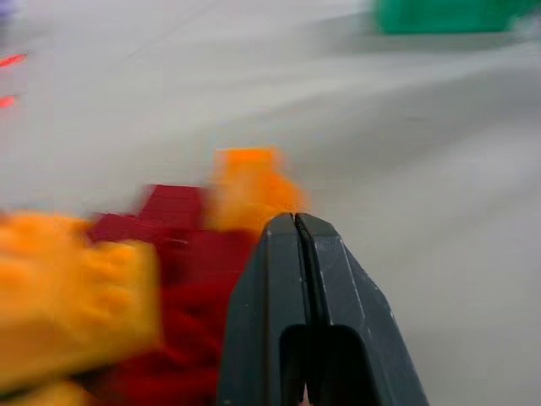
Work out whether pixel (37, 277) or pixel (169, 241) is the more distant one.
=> pixel (169, 241)
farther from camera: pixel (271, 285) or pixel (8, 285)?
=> pixel (8, 285)
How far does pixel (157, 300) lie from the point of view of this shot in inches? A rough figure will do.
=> 4 inches
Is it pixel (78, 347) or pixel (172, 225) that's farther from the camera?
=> pixel (172, 225)
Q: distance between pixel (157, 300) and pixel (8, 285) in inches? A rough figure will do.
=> 2 inches
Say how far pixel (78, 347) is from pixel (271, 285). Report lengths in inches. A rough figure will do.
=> 3 inches
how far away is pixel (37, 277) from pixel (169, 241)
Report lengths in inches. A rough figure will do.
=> 2 inches
